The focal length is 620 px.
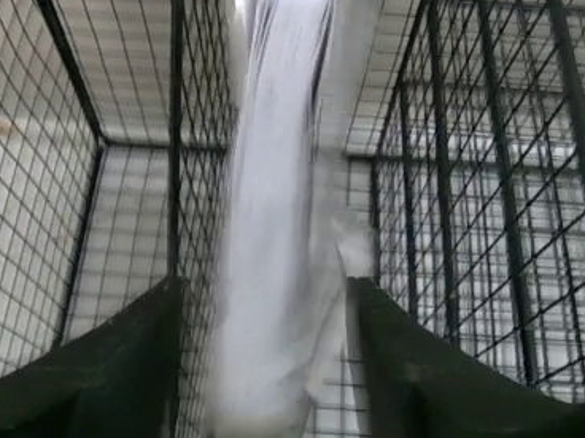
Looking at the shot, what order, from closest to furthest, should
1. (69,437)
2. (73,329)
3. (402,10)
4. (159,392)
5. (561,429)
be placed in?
(561,429)
(69,437)
(159,392)
(402,10)
(73,329)

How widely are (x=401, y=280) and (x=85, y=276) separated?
19.0 centimetres

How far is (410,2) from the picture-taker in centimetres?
30.7

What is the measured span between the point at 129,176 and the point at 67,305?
9.1 cm

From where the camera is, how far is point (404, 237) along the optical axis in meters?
0.387

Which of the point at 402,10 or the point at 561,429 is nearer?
the point at 561,429

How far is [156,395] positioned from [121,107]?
0.968 ft

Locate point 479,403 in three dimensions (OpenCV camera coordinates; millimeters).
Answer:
(21, 21, 71)

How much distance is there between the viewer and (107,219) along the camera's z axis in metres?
0.386

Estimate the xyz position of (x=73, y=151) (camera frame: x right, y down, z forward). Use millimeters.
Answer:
(-142, -44, 401)

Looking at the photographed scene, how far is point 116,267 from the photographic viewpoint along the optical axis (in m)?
0.374

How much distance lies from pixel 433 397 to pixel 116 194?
0.348m

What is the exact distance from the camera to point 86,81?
360 millimetres

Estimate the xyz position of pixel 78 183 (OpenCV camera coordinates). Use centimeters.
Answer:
(-13.6, -2.3, 39.4)

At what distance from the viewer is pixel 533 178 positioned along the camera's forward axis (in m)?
0.409

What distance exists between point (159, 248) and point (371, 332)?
29.1 centimetres

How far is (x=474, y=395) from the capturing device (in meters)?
0.075

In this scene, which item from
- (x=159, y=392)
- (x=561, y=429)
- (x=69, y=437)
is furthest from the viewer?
(x=159, y=392)

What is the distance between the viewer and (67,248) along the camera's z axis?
1.234 feet

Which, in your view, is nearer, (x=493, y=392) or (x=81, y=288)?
(x=493, y=392)

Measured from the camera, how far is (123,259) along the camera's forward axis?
377 mm

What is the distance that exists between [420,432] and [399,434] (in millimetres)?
14

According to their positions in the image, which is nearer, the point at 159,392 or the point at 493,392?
the point at 493,392
